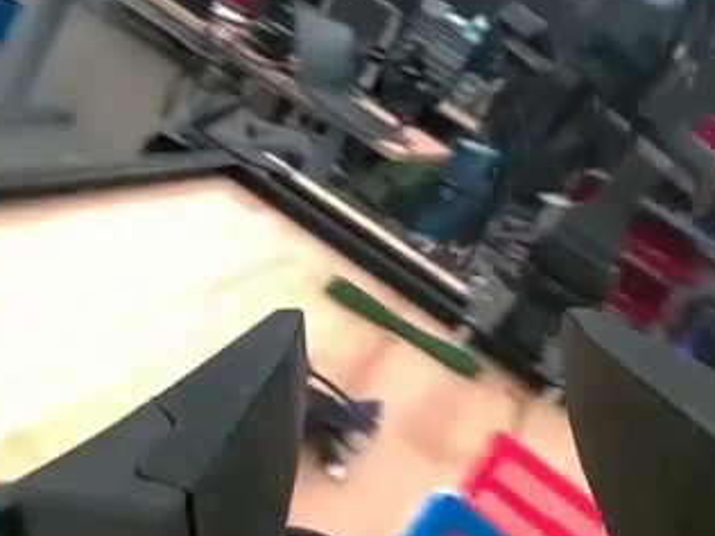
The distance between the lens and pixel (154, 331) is 47.5 cm.
